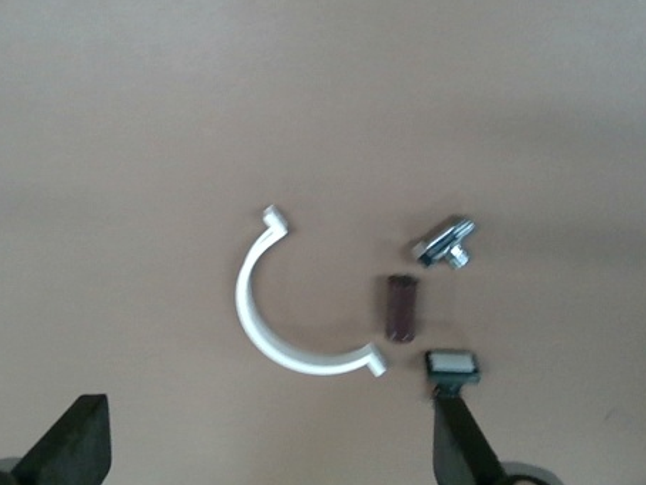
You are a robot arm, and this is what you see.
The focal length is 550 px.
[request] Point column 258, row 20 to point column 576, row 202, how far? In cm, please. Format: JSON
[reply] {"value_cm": 33.5}
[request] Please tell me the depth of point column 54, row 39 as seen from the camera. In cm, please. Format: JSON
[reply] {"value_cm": 48.7}
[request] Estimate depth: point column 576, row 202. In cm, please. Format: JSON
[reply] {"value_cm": 51.6}
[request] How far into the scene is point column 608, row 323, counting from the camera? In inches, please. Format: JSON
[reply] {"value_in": 21.8}
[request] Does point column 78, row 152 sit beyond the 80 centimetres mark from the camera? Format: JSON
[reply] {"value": false}
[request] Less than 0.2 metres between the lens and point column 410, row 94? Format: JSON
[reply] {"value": false}
